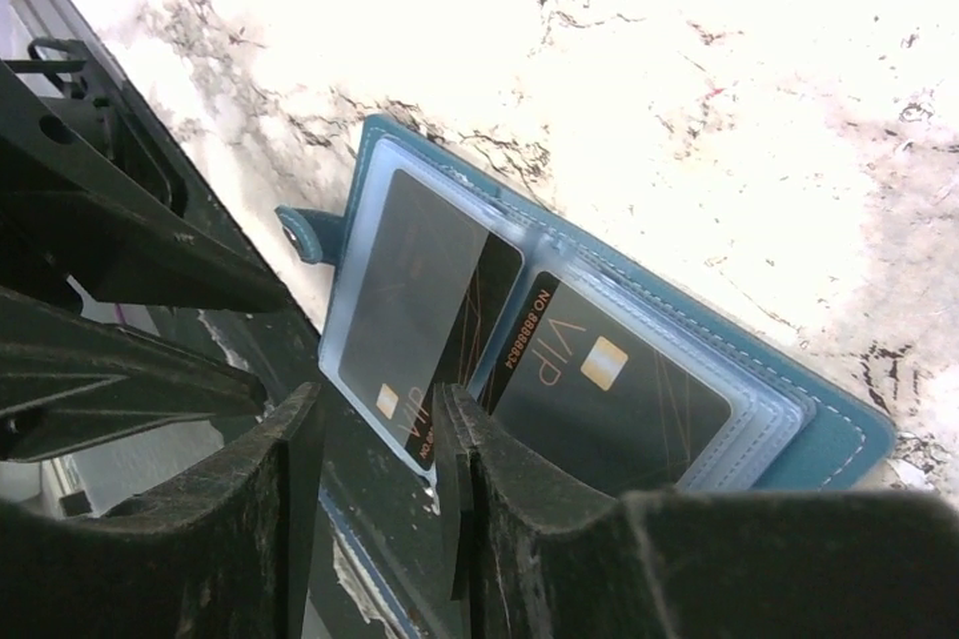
> Which direction, right or left, would a robot push the dark card seen at (442, 266) to get it to the black card seen at (588, 393)?
A) right
B) left
A) right
> If the black card seen at (588, 393) were slid to the dark card seen at (442, 266), which way would it move in the image, down or up?
A) up
B) down
A) up
